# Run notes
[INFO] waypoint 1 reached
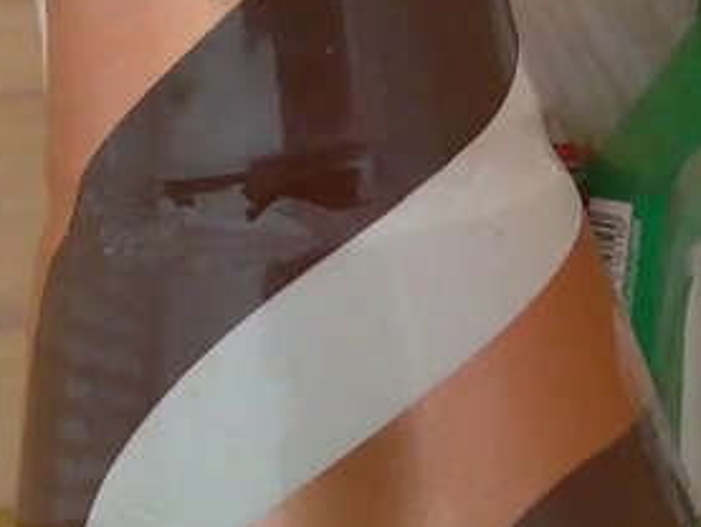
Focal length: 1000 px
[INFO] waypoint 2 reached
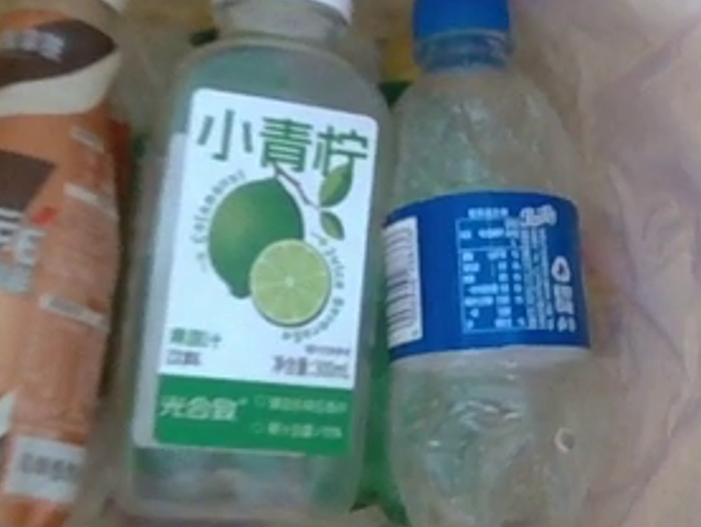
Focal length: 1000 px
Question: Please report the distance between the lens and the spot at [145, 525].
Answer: 347 mm.

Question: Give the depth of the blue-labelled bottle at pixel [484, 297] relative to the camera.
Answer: 259 mm.

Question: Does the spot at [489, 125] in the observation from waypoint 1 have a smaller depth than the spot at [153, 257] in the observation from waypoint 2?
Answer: Yes.

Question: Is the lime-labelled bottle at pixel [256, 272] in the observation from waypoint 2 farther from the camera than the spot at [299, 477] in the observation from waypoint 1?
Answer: Yes.

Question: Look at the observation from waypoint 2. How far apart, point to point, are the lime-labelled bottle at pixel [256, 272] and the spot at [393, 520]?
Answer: 103 mm.

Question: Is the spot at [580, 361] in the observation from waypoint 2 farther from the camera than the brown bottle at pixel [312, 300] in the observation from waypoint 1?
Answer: Yes.

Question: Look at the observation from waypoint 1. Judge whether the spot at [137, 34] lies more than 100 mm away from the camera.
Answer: No.

